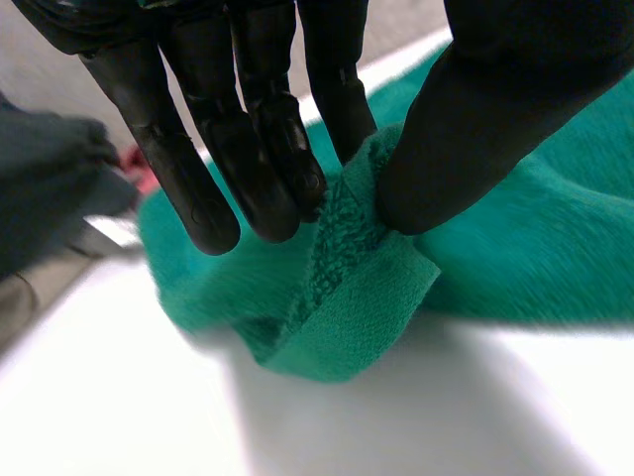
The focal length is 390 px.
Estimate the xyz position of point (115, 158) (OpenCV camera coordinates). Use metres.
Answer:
(-0.245, -0.101, 0.468)

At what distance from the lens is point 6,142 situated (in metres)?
0.30

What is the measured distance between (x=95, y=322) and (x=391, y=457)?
0.751 feet

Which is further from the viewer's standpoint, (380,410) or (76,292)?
(76,292)

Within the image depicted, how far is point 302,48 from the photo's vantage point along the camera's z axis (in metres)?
0.64

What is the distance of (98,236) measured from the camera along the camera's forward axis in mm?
346

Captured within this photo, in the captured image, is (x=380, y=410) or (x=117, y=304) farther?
(x=117, y=304)

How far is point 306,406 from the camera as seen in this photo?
0.467ft

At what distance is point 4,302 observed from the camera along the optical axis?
0.941 ft

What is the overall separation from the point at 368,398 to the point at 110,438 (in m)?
0.12

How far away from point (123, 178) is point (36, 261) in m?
0.15

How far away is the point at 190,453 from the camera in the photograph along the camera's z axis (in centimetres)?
14.4

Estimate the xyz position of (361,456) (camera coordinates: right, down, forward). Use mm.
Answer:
(13, 67, 120)

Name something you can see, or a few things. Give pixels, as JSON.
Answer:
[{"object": "green towel", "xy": [358, 297]}]

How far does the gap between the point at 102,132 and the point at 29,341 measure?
0.911 feet

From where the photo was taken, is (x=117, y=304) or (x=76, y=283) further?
(x=76, y=283)

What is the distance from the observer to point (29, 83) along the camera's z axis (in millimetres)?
558

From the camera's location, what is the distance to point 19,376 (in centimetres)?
24.3
